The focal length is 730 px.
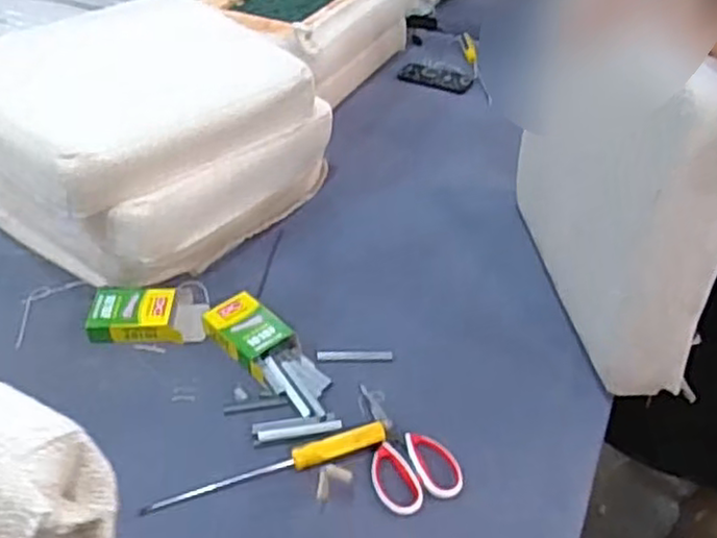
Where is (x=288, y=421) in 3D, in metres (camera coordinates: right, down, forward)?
(-0.086, 0.186, 0.896)

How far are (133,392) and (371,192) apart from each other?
1.814ft

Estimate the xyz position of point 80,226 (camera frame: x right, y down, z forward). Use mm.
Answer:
(-370, -56, 972)

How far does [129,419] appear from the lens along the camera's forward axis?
2.907ft

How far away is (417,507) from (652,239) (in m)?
0.39

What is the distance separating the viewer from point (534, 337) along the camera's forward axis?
1.00 metres

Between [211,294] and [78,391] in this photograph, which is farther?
[211,294]

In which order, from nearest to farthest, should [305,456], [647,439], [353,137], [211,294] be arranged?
[305,456] < [211,294] < [647,439] < [353,137]

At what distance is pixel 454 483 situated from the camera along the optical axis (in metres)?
0.83

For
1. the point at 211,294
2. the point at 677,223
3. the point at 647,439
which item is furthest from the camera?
the point at 647,439

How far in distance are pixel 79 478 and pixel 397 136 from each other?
1098 millimetres

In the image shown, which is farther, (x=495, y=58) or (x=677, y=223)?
(x=495, y=58)

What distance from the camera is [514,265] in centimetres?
111.7

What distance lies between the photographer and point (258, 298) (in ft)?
3.46

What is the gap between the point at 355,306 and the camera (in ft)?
3.45

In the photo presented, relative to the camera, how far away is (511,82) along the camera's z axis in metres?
1.55

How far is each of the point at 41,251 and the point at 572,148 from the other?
0.80m

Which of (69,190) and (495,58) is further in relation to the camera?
(495,58)

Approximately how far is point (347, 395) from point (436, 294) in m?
0.23

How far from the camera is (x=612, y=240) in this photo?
2.794ft

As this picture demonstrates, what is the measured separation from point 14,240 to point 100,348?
0.981 ft

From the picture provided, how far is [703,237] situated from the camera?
75.8 cm

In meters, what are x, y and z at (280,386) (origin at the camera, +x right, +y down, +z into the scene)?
(-0.098, 0.149, 0.931)
